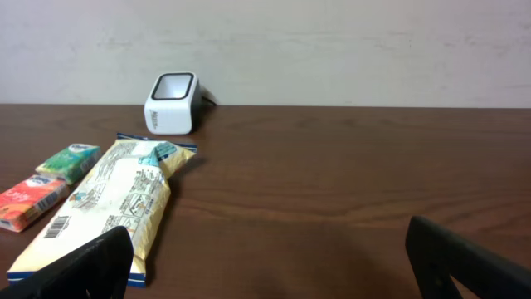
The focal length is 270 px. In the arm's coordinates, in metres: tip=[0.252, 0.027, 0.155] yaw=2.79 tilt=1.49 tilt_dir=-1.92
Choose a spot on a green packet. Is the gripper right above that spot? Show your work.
Green packet: at (70, 163)
Where the gripper would land: below the image
Error right in the image ≈ -0.285 m
Error up in the image ≈ 0.261 m
Image right, in the arm's axes = (cos(yaw), sin(yaw)) = (cos(2.79), sin(2.79)) = (-0.939, 0.344)
Image up, in the arm's axes = (-sin(yaw), cos(yaw)) = (-0.344, -0.939)
Move = error right × image right + error up × image up = -0.285 × (-0.939, 0.344) + 0.261 × (-0.344, -0.939) = (0.178, -0.343) m
New position = tip + move = (0.252, 0.027) + (0.178, -0.343) = (0.430, -0.316) m
Length of the move = √(0.178² + (-0.343)²) = 0.386 m
Lined up (within 0.02 m)? 0.386 ≥ 0.02, so no
